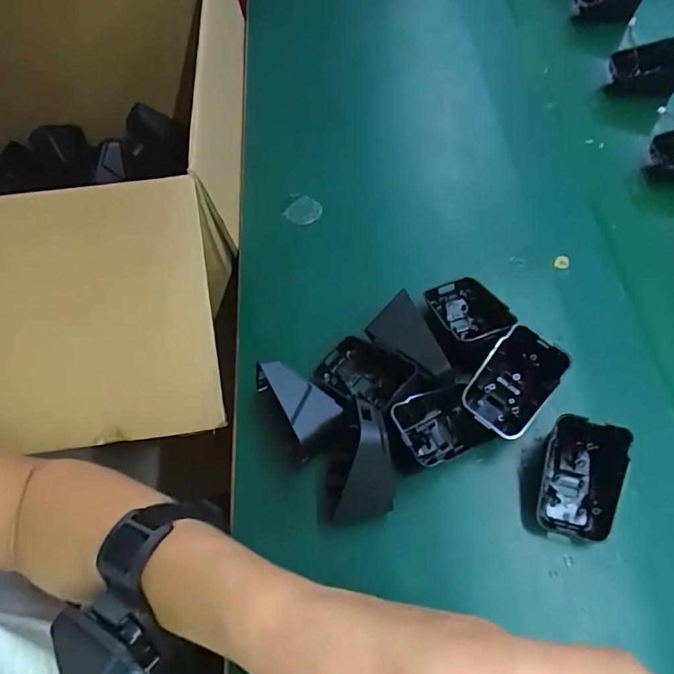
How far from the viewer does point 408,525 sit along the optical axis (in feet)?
1.003

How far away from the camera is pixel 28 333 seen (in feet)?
1.349

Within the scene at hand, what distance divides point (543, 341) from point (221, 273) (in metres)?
0.277

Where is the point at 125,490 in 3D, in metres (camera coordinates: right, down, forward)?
(-0.130, 0.095, 0.301)

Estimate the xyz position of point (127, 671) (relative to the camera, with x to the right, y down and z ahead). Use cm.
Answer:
(-9.2, 14.6, 21.2)

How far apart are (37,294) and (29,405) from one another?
105 millimetres

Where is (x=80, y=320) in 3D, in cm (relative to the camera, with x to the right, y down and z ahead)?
(-21.7, -1.4, 41.4)

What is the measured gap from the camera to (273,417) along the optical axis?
34.8cm

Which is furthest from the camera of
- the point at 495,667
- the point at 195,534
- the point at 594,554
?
the point at 594,554

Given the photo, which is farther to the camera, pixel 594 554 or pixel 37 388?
pixel 37 388

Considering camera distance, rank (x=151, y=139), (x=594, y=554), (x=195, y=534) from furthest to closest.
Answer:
(x=151, y=139), (x=594, y=554), (x=195, y=534)

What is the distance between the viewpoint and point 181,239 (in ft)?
1.226

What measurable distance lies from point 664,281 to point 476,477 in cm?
22.4

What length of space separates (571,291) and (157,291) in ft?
1.093

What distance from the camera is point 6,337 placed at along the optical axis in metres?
0.408

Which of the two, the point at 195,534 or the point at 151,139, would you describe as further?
the point at 151,139

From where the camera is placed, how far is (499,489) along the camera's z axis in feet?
1.035

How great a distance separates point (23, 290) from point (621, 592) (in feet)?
1.537

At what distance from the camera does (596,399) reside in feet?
1.123

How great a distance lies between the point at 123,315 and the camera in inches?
16.52

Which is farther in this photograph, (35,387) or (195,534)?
(35,387)

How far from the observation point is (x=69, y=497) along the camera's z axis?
0.297m

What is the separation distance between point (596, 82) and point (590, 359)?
12.56 inches
